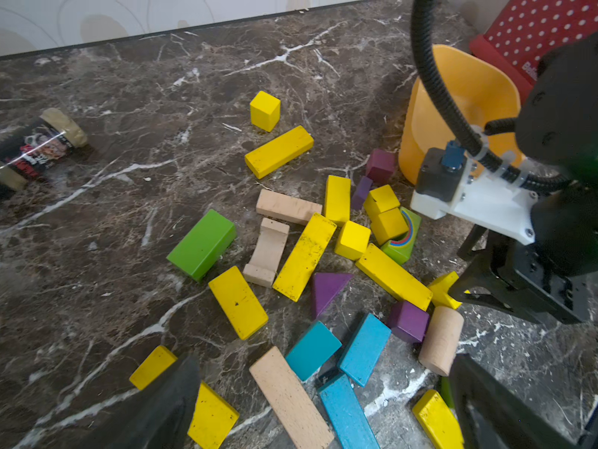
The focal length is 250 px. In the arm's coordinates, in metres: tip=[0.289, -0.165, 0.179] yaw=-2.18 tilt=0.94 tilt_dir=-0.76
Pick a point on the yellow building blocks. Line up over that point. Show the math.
Yellow building blocks: pixel (304, 257)
Spot straight below the gripper: (291, 360)
Offset right in the picture ≈ 0.008 m
Offset up in the picture ≈ 0.092 m
Picture right, in the arm's axes = (cos(yaw), sin(yaw)) = (cos(-2.18), sin(-2.18)) = (-0.572, -0.820)
Picture up, in the arm's axes = (-sin(yaw), cos(yaw)) = (0.820, -0.572)
Move = offset right × picture right + offset up × picture up = 0.008 × (-0.572, -0.820) + 0.092 × (0.820, -0.572) = (0.071, -0.059) m
New position = tip + move = (0.289, -0.165) + (0.071, -0.059) = (0.360, -0.224) m
Length of the move = √(0.071² + (-0.059)²) = 0.092 m
Lined up before the move (within 0.02 m)? 0.092 ≥ 0.02, so no
